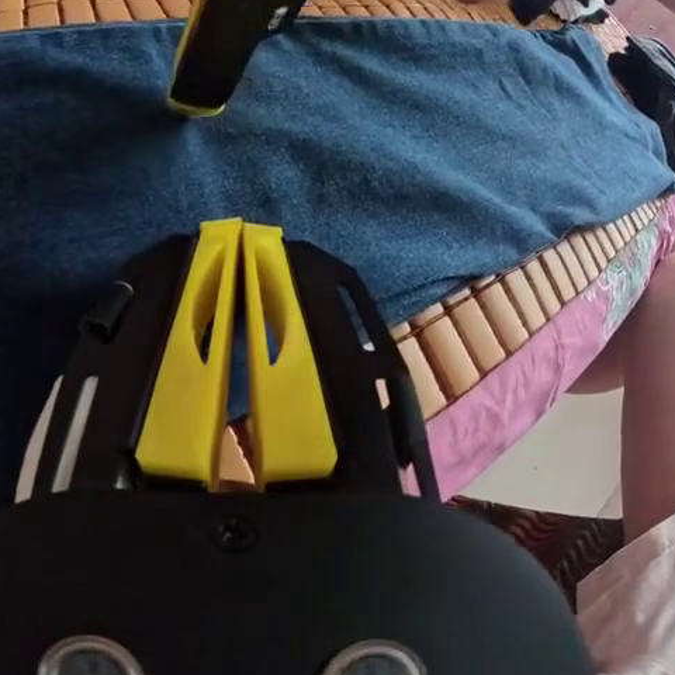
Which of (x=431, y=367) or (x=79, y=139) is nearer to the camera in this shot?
(x=79, y=139)

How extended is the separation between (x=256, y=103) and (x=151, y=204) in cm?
8.9

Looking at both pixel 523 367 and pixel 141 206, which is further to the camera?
pixel 523 367

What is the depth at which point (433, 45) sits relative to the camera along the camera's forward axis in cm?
25.3

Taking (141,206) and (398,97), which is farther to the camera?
(398,97)

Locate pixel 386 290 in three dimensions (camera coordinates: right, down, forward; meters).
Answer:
(0.024, -0.023, 0.201)

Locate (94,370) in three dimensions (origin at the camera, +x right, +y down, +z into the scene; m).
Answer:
(-0.048, 0.009, 0.071)

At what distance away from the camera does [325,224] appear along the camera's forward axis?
0.637 feet

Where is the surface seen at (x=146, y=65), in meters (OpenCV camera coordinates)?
(-0.102, -0.147, 0.165)

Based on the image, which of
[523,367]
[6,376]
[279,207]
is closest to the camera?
[6,376]

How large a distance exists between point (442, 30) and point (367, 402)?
319 mm

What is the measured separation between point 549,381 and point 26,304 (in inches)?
12.59

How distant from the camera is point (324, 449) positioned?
0.073 metres

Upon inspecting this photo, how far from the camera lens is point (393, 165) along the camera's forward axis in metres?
0.214

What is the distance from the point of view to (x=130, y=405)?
0.069 meters

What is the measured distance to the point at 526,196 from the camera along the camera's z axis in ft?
0.871

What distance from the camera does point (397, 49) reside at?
24.0 centimetres

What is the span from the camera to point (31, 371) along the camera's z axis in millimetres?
127

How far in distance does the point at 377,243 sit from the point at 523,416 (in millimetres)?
168

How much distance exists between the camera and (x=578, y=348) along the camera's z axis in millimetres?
300

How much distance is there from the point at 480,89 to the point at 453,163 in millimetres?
97

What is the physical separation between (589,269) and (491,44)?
0.699ft

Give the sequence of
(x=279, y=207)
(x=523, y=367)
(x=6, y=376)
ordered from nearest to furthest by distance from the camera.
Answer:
1. (x=6, y=376)
2. (x=279, y=207)
3. (x=523, y=367)
